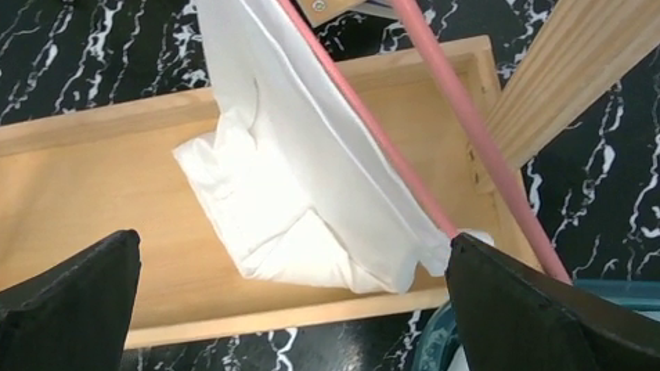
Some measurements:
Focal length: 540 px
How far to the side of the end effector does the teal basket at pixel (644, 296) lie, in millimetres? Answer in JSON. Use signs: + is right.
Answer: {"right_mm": 275}
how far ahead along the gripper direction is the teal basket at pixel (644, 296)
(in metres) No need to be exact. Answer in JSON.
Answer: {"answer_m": 0.11}
